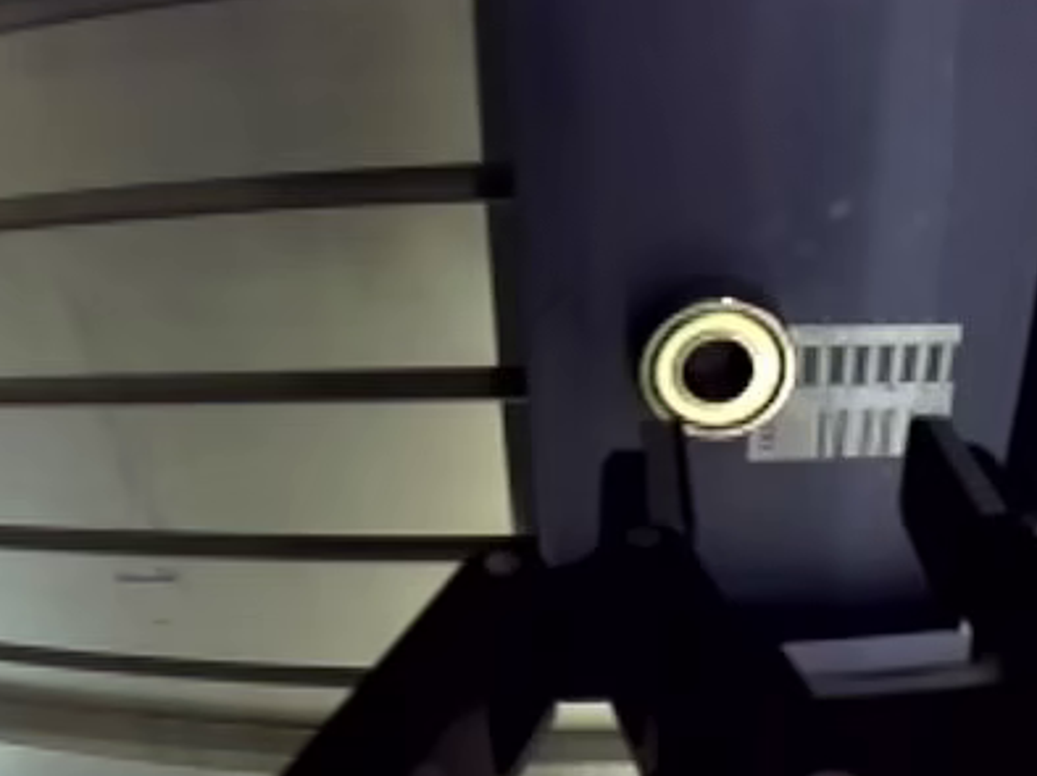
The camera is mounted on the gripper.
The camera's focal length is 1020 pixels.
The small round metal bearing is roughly three centimetres across.
